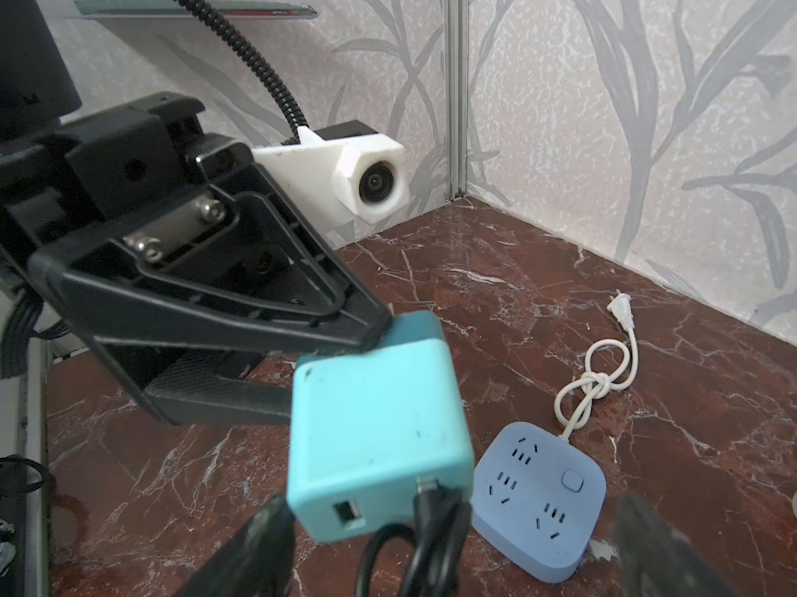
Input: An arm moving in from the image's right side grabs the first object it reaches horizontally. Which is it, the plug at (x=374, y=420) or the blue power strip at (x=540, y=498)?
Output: the blue power strip
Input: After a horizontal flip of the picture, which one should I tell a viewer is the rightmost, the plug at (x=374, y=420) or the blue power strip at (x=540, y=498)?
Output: the plug
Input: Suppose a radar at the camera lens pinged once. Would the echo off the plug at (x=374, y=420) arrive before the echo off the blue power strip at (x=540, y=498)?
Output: yes
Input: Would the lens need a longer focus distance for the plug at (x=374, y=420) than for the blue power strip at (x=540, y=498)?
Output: no
